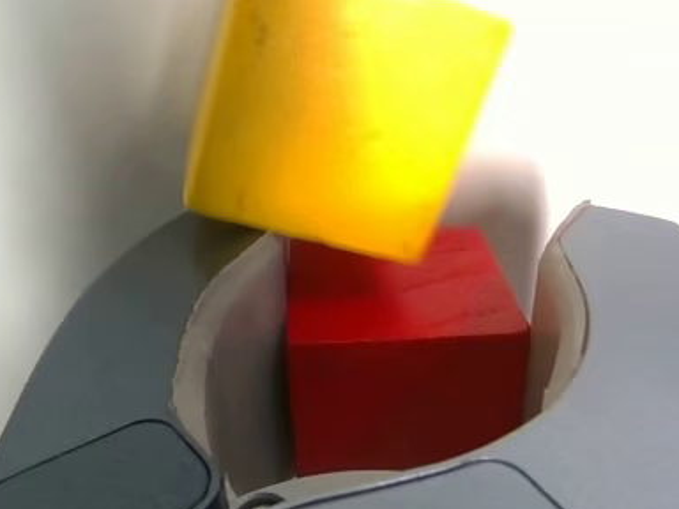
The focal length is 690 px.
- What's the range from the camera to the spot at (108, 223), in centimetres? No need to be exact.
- 15cm
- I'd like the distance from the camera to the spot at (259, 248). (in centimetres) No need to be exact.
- 11cm
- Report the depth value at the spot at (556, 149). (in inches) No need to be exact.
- 6in
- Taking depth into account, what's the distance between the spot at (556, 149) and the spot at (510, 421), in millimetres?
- 66mm
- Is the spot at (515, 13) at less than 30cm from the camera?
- yes
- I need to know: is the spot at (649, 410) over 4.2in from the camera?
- no
